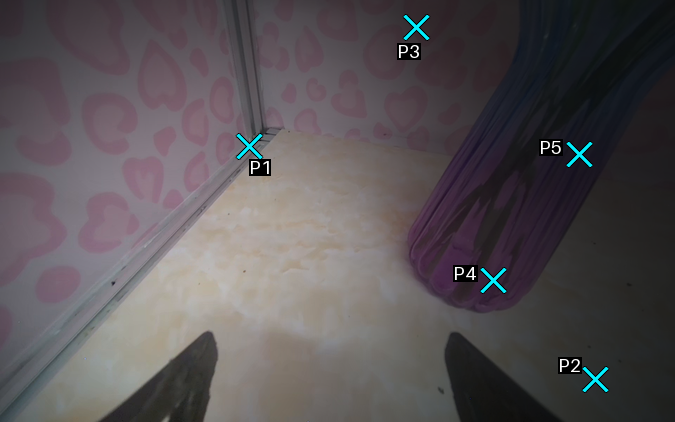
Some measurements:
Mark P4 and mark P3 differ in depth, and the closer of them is mark P4.
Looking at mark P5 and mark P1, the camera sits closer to mark P5.
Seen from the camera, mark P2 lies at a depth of 174 mm.
